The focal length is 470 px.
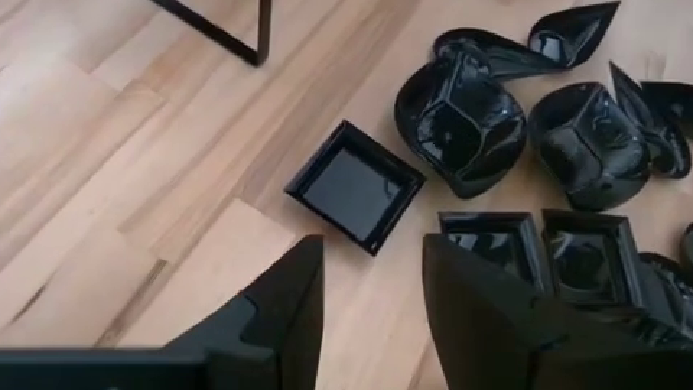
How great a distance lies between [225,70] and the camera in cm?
30.1

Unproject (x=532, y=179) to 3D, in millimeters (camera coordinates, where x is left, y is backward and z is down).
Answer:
(-125, -318, -10)

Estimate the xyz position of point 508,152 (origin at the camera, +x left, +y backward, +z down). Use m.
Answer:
(-0.099, -0.287, -0.026)

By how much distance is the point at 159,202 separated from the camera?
0.842ft

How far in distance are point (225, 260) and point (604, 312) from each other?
22.2 centimetres

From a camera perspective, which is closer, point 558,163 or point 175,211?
point 175,211

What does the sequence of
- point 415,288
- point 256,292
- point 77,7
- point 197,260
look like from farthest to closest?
point 77,7, point 415,288, point 197,260, point 256,292

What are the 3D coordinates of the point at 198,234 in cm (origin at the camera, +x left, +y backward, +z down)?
(8.1, -25.5, 2.2)

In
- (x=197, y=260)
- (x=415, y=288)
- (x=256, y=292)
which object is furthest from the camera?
(x=415, y=288)

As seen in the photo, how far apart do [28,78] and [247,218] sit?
0.513 ft

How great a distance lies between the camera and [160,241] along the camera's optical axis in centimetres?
24.8

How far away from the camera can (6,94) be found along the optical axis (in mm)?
261

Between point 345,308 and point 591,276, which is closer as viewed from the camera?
point 345,308

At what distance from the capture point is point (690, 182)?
0.350m

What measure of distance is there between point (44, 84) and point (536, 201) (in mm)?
316

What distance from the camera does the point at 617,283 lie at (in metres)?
0.291

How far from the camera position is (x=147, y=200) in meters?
0.255

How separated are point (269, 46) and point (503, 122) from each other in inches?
6.43

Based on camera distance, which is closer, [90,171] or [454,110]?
[90,171]

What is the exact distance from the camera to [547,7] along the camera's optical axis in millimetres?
397

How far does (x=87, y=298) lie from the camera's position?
9.03 inches

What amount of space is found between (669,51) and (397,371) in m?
0.372

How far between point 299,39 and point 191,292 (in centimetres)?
18.6
